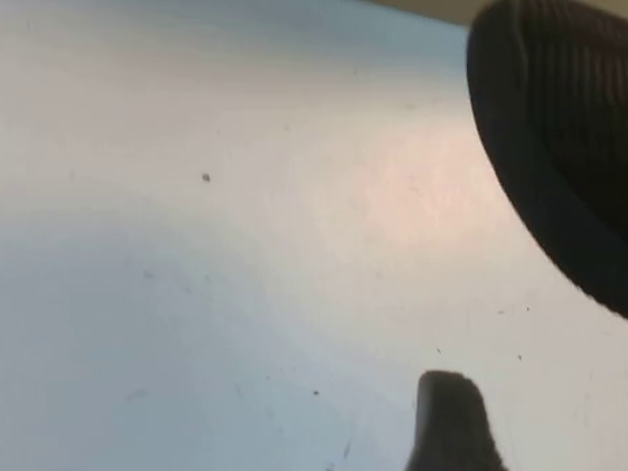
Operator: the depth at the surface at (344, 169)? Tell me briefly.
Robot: Around 356 millimeters.
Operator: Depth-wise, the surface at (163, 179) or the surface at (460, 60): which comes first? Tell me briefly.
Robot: The closer one is the surface at (163, 179).
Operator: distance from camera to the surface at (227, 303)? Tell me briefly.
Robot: Around 309 millimeters.
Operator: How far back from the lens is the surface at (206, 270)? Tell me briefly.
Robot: The depth is 307 millimeters.
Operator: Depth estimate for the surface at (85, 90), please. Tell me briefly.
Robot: The camera is 296 millimeters from the surface at (85, 90).
